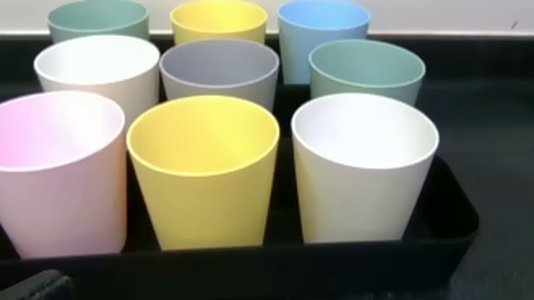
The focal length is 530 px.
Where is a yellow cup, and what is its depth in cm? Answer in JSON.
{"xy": [203, 137], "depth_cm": 29.6}
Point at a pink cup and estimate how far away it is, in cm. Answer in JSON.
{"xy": [41, 145], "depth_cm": 28.4}
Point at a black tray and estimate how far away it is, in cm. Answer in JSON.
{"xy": [145, 274], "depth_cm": 25.9}
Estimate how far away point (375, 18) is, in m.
0.50
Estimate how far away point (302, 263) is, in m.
0.27
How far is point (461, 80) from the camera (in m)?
0.53
